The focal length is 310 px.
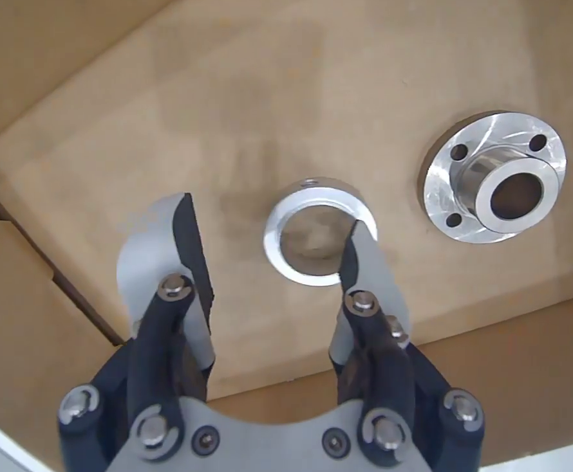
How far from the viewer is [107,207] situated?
149 millimetres

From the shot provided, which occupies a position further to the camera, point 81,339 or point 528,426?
point 81,339

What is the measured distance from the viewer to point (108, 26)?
4.06 inches

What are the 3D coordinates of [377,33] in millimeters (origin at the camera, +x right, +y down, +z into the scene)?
(34, -75, 110)

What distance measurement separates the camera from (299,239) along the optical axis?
151 millimetres

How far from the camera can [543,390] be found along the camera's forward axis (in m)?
0.139

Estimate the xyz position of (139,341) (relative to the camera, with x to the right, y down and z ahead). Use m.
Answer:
(-0.036, 0.026, 0.074)

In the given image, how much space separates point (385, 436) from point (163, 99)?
13.6 cm

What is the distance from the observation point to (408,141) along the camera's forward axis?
127 mm

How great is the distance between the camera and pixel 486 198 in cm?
11.4

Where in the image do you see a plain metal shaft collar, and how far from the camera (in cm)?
(272, 234), 14.1 cm

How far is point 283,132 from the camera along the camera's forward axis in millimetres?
129

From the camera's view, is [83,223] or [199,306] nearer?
[199,306]

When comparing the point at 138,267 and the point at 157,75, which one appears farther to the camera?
the point at 157,75

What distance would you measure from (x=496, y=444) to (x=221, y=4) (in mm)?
212

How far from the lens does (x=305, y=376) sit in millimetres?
198

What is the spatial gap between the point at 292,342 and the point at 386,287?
0.321 feet

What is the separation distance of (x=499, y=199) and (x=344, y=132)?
0.065 m

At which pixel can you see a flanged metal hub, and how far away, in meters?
(439, 186), 0.128 meters
